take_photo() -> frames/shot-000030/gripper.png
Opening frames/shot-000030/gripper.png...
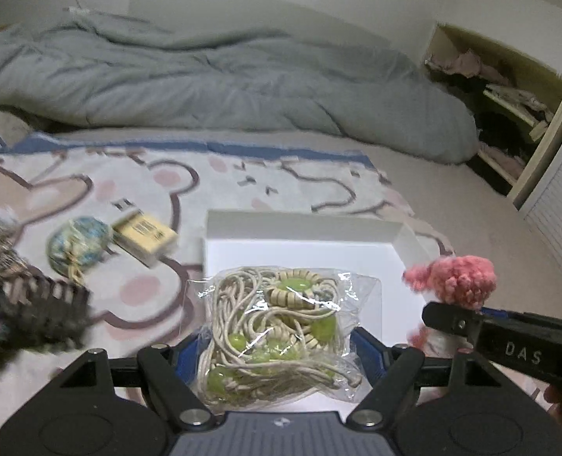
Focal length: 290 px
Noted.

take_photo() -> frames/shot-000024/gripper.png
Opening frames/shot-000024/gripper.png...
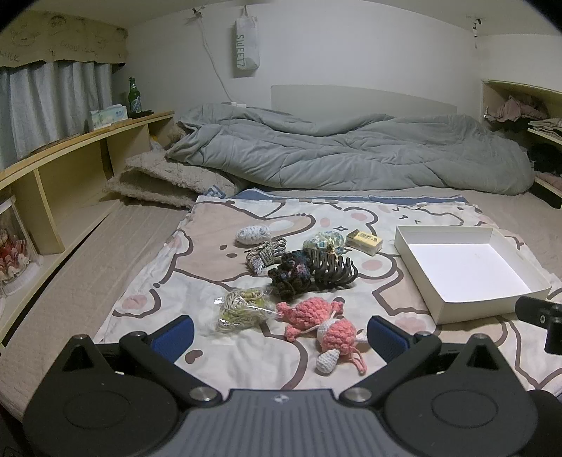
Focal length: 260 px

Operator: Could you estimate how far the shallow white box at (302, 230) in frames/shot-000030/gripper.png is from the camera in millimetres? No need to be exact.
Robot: 404
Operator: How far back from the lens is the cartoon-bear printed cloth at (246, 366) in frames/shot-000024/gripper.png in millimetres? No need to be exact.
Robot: 325
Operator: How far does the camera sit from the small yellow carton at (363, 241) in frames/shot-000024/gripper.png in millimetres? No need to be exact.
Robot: 550
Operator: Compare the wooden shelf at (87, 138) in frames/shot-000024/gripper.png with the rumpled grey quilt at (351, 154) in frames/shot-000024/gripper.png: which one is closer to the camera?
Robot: wooden shelf
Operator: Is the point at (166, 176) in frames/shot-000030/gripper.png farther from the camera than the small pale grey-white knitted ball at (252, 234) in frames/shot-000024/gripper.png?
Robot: no
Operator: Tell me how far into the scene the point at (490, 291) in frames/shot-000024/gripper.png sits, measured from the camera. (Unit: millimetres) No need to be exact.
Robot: 409
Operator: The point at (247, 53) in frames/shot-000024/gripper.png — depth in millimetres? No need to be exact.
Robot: 1005
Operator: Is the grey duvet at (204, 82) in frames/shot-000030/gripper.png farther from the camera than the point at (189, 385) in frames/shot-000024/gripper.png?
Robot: yes
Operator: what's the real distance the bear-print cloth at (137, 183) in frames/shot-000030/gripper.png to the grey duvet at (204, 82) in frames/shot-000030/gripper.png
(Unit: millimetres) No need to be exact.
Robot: 389
